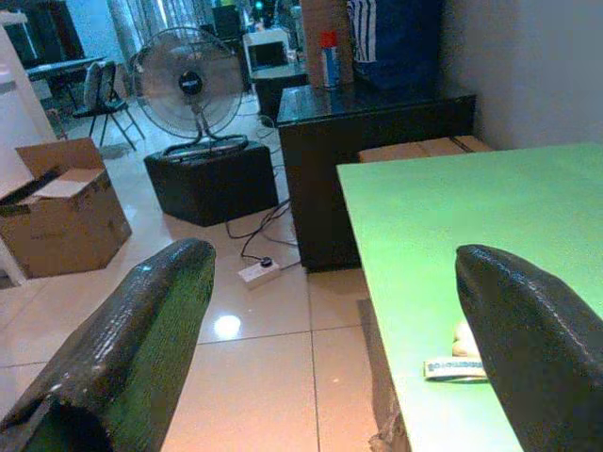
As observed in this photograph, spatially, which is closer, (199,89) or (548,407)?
(548,407)

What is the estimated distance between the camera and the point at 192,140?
161.3 centimetres

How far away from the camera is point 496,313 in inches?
3.17

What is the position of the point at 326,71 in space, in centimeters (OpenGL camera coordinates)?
(7.0, 50.7, -121.3)

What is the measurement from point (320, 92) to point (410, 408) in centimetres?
106.0

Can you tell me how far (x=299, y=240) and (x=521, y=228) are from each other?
2.423 ft

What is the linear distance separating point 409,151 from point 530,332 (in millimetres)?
928

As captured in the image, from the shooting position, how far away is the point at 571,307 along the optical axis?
0.07 meters

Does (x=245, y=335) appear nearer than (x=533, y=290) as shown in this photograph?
No

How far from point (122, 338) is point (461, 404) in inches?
11.37

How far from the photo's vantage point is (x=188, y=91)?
141.6 cm

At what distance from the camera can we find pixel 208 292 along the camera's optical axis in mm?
99

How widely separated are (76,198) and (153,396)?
57.28 inches

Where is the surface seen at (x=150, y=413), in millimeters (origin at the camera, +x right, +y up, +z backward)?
(-27, -33, -67)

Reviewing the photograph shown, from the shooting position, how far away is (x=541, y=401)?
0.07 meters

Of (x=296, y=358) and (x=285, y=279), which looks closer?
(x=296, y=358)

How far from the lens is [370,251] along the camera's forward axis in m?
0.45

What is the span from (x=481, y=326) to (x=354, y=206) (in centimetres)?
46.5

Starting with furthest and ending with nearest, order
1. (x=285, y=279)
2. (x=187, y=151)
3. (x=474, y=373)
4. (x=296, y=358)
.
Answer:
(x=187, y=151) > (x=285, y=279) > (x=296, y=358) > (x=474, y=373)

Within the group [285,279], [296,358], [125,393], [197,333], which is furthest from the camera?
[285,279]

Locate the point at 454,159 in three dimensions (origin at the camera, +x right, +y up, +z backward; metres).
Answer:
(0.266, 0.123, -0.670)

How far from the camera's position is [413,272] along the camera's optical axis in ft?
1.36

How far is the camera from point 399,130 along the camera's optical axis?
0.98 metres
